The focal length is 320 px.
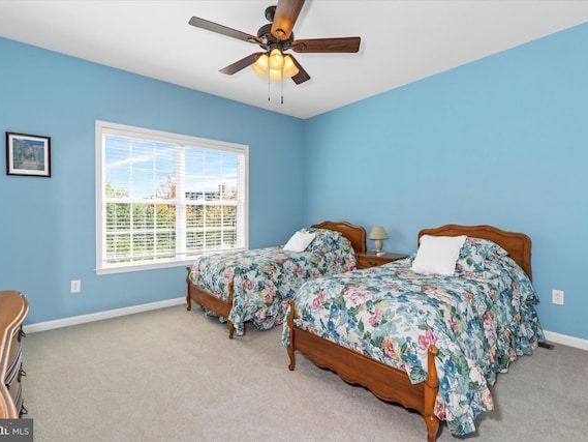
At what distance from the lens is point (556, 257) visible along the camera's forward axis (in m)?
2.96

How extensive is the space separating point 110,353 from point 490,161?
4.12 m

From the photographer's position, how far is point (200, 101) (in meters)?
4.33

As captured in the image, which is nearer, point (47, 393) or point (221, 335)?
point (47, 393)

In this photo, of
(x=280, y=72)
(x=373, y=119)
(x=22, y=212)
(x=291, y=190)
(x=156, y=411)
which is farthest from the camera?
(x=291, y=190)

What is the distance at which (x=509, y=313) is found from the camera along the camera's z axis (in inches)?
102

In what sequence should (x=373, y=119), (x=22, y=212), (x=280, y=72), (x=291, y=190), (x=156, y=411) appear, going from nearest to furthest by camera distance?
(x=156, y=411), (x=280, y=72), (x=22, y=212), (x=373, y=119), (x=291, y=190)

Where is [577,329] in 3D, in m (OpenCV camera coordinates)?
(2.54, 0.97, 2.87)

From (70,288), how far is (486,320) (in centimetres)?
393

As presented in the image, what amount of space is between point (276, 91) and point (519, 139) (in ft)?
9.42

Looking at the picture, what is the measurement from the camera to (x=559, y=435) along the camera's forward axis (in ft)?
5.80

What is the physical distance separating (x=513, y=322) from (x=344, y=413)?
1.65 meters

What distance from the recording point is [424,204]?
3940mm

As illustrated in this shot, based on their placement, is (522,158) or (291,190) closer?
(522,158)

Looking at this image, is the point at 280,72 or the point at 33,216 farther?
the point at 33,216

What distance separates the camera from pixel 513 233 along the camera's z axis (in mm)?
3161

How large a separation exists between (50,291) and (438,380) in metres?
3.66

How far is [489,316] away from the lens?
2.33 meters

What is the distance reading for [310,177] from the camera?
18.0 feet

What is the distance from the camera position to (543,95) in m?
3.03

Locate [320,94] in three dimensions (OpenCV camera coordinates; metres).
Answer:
(0.37, -1.74, 4.41)

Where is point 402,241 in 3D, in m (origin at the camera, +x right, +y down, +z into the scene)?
(1.42, 0.27, 4.19)

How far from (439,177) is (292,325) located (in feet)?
8.31
